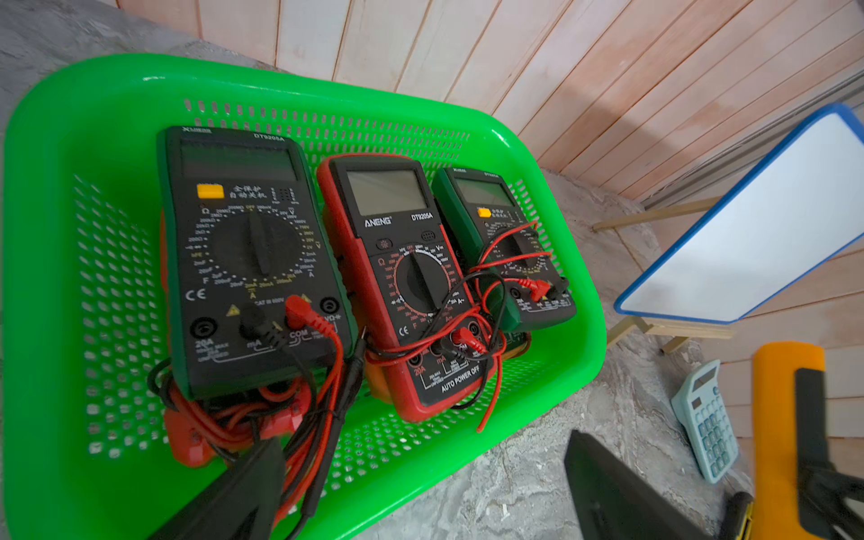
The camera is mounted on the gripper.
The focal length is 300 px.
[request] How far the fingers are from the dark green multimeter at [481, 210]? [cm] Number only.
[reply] 21.4
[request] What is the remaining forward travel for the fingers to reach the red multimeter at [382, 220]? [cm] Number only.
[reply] 14.8
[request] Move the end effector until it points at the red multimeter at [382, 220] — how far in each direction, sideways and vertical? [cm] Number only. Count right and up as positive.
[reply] (-3.0, 2.4)
